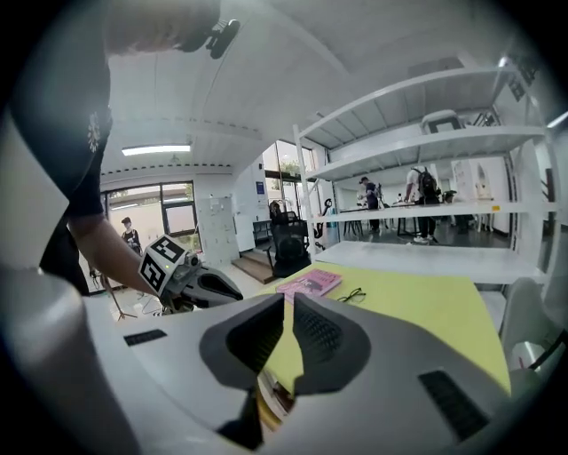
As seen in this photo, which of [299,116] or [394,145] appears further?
[299,116]

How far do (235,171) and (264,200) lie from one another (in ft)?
4.513

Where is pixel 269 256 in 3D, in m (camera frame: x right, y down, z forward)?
(-0.228, 0.347, 1.706)

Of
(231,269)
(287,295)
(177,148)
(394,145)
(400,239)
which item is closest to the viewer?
(287,295)

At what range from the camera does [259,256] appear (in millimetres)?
3230

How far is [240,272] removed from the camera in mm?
2812

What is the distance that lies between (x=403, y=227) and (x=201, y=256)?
203.53 inches

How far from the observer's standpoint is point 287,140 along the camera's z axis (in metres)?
5.498

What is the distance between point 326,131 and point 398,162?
2.396 ft

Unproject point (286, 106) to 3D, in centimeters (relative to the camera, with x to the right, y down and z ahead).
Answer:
(-1.3, -199.2, 171.8)

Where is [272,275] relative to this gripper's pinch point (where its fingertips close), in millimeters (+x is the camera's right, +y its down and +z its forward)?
(-255, 757, 2157)

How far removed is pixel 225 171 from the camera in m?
3.681

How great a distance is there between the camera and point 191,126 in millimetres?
1554

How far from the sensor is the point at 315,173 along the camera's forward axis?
111.3 cm

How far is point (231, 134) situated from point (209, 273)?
2.630 m

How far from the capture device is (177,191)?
3064 millimetres

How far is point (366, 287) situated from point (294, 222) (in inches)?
60.29

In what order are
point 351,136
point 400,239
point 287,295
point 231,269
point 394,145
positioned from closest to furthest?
point 287,295, point 394,145, point 351,136, point 400,239, point 231,269

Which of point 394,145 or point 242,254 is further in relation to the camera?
point 242,254

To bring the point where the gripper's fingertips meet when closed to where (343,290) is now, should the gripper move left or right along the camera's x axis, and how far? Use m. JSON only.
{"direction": "right", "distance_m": 0.227}

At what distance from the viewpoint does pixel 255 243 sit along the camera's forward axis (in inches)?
160.75

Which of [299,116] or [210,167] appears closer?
[299,116]

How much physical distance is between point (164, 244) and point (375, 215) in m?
1.036

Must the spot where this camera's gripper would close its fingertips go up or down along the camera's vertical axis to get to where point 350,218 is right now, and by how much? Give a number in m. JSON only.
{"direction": "up", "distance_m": 0.139}

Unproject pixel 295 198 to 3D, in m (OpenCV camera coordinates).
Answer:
(0.351, -1.341, 5.717)

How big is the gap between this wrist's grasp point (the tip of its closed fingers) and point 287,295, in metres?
0.415

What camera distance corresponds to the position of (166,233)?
9.545 feet
